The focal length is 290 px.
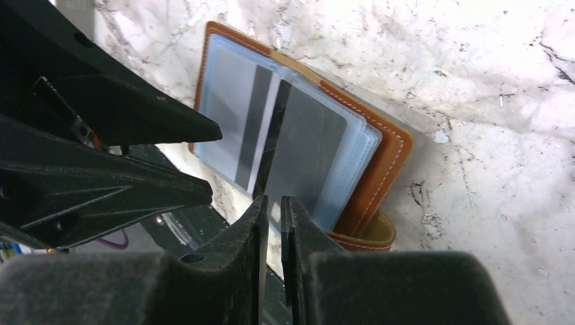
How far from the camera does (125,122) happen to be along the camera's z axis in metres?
0.163

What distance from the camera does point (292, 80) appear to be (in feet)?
0.516

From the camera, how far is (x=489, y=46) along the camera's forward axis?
0.360 ft

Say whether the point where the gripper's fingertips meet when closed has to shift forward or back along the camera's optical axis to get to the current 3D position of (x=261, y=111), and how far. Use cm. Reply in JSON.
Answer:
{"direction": "forward", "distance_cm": 2.8}

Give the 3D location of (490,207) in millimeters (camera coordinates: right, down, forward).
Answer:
(85, 18, 123)

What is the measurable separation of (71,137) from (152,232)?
21.7cm

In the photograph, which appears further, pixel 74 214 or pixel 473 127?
pixel 74 214

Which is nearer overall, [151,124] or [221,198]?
[151,124]

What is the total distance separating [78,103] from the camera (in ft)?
0.497

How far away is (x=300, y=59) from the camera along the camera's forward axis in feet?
0.540

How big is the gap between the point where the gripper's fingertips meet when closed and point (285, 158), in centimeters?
3.0

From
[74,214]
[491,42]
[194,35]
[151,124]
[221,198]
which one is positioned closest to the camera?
[491,42]

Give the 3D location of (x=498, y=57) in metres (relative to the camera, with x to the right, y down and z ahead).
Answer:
(0.078, -0.040, 0.109)

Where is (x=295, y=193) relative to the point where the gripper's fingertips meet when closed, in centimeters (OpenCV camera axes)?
(1.0, -0.2, 1.7)

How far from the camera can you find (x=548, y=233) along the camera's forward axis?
11.2 centimetres

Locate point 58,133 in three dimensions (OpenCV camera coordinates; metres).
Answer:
(-0.122, -0.017, 0.153)

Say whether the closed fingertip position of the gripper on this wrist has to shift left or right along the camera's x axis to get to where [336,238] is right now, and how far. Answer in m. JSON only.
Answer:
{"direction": "right", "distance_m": 0.028}

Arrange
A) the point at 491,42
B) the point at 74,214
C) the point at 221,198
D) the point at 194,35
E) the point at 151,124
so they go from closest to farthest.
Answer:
1. the point at 491,42
2. the point at 74,214
3. the point at 151,124
4. the point at 194,35
5. the point at 221,198

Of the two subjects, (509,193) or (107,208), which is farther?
(107,208)

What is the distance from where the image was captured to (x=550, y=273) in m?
0.115

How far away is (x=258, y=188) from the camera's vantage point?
19.6cm

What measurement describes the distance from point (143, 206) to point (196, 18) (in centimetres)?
14.2

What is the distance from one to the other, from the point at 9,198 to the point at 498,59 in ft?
0.666

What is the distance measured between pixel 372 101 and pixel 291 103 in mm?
43

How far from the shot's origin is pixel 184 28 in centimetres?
22.3

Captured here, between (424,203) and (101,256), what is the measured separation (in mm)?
137

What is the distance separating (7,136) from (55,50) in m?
0.049
